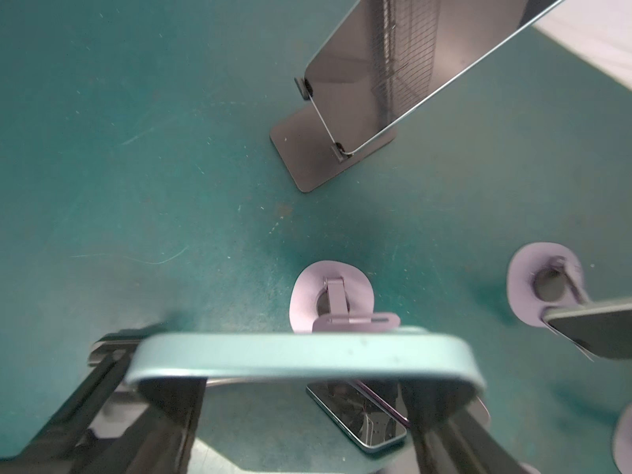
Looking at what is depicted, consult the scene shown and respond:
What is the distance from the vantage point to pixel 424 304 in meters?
0.282

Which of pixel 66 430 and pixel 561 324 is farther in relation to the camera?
pixel 561 324

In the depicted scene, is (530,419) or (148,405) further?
(530,419)

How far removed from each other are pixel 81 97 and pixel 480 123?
1.336 ft

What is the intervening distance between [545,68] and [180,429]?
0.433 m

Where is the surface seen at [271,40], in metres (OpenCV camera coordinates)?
(-0.046, -0.189, 0.263)

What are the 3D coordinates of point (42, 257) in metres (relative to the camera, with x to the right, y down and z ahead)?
(-0.259, 0.018, 0.234)

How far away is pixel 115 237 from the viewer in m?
0.242

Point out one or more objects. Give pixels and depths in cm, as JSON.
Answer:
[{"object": "lilac stand", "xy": [333, 295], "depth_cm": 25.8}, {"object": "teal-edged phone", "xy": [302, 352], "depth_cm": 4.7}]

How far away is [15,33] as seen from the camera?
0.230 metres

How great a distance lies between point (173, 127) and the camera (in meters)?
0.250

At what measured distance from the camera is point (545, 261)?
298 mm

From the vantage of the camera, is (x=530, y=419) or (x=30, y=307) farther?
(x=530, y=419)

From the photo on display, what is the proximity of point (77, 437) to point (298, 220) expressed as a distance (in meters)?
0.212

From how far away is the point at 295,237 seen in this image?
0.871ft

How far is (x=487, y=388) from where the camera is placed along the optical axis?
0.291m

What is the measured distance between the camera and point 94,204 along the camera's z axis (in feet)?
0.787

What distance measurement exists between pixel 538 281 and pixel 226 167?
0.338m
